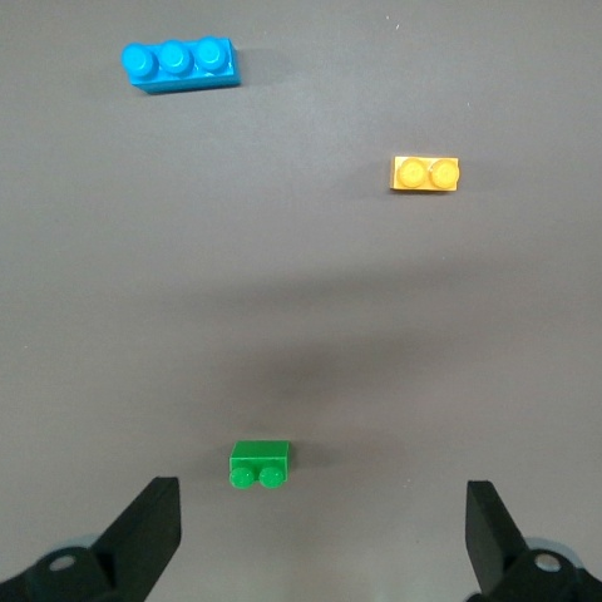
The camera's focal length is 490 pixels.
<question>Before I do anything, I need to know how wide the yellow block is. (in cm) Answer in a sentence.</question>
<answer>The real width of the yellow block is roughly 3.0 cm.</answer>
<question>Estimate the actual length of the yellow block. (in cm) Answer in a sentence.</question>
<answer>Along its longest axis, the yellow block measures 6.3 cm.</answer>
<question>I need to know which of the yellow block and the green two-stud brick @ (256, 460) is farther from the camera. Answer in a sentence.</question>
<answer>Comparing the yellow block with the green two-stud brick @ (256, 460), the object at greater depth is the green two-stud brick.</answer>
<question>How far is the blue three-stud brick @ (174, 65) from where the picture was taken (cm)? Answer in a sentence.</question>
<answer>The distance between the lens and the blue three-stud brick @ (174, 65) is 41.6 cm.</answer>
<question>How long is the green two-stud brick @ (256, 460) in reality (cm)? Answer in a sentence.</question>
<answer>At full length, the green two-stud brick @ (256, 460) measures close to 6.4 cm.</answer>
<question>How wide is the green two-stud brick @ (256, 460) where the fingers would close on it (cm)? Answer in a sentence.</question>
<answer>The real width of the green two-stud brick @ (256, 460) is roughly 4.4 cm.</answer>
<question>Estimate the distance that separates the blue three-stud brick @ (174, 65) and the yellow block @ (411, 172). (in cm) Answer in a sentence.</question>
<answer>A string stretched from the blue three-stud brick @ (174, 65) to the yellow block @ (411, 172) would measure 22.8 cm.</answer>
